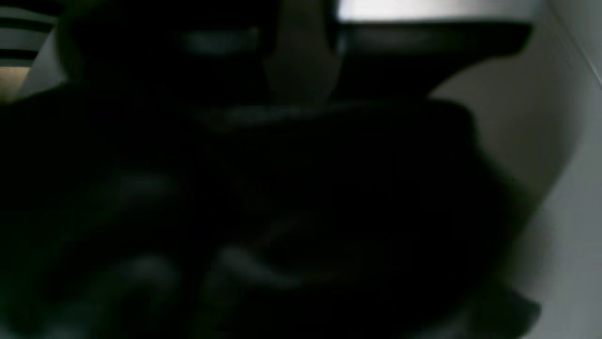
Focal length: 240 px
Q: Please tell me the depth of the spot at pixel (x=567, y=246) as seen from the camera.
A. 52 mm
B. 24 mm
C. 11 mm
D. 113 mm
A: D
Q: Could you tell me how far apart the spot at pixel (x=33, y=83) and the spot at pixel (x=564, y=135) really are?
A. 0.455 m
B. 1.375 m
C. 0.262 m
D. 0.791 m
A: C
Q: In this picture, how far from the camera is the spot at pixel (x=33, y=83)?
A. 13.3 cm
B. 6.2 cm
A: A
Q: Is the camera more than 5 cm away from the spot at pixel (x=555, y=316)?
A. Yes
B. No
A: A
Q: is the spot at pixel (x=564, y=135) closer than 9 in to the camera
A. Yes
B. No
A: A
